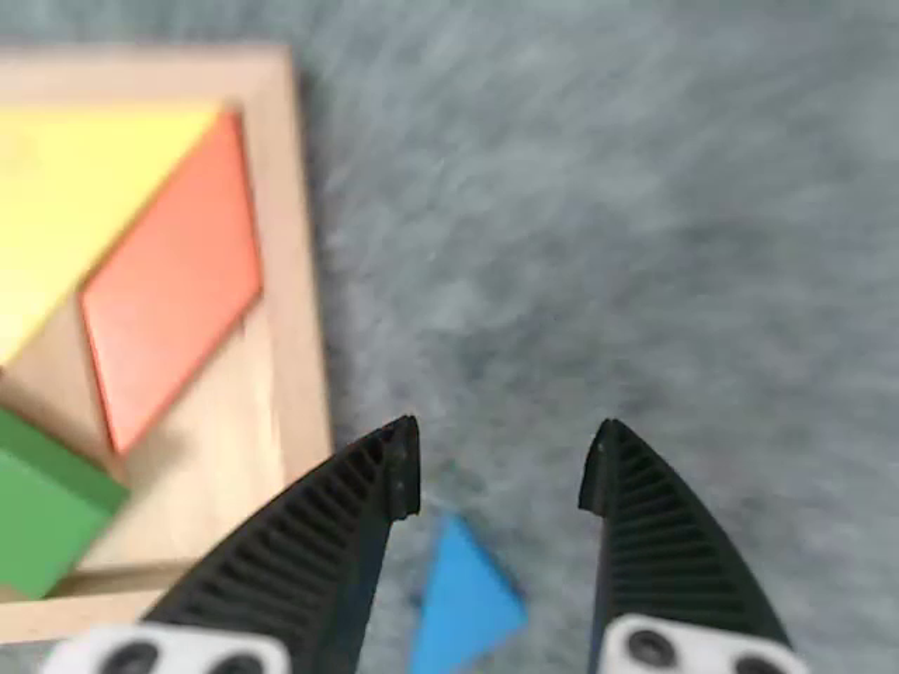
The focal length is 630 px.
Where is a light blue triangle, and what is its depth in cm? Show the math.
Position in the image: (464, 604)
Endpoints: (424, 592), (526, 617)
Span in the image = √((526 − 424)² + (617 − 592)²) = 105 px
Physical span ≈ 2.6 cm
Depth = focal length × physical span / span in the image = 630 × 2.6 / 105 = 15.6 cm
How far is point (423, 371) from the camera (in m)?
0.14
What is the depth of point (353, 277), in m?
0.14
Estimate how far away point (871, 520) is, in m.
0.16
